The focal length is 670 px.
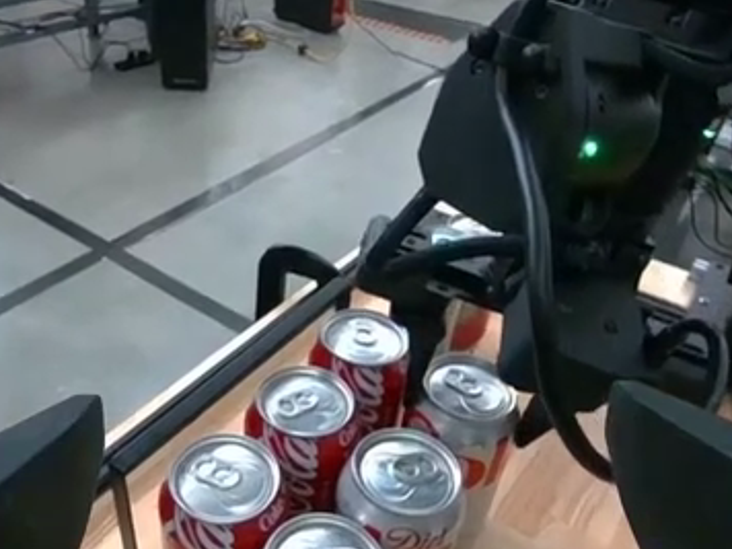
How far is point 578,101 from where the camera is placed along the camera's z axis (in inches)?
9.21

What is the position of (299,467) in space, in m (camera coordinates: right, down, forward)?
(-0.036, 0.103, 0.347)

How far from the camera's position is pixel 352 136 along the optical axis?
10.874 feet

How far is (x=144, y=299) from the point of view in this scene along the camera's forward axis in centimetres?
206.6

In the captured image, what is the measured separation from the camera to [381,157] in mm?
3138

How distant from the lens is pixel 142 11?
370.7cm

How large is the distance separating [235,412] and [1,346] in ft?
5.107

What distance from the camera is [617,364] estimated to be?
27.5 centimetres

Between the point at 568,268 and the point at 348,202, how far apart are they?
2.469 metres

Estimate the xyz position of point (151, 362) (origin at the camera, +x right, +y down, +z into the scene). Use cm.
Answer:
(-61.2, 25.1, 182.1)

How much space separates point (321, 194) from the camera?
2.797 metres

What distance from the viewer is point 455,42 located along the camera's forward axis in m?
4.853

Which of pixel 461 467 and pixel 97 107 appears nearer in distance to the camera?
pixel 461 467

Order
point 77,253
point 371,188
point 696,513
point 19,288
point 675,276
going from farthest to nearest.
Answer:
point 371,188
point 77,253
point 19,288
point 675,276
point 696,513

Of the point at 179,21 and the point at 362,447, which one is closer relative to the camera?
the point at 362,447

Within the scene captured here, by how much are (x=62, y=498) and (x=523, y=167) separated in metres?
0.193

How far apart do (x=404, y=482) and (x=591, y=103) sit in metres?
0.191

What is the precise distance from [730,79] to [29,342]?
194.5cm

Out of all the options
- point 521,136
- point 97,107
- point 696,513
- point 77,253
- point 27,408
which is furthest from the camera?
point 97,107

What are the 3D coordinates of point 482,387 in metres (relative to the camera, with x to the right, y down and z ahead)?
(0.065, 0.066, 0.394)

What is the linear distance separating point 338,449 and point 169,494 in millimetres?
92

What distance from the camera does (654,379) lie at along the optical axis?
280 mm

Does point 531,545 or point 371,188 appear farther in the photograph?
point 371,188
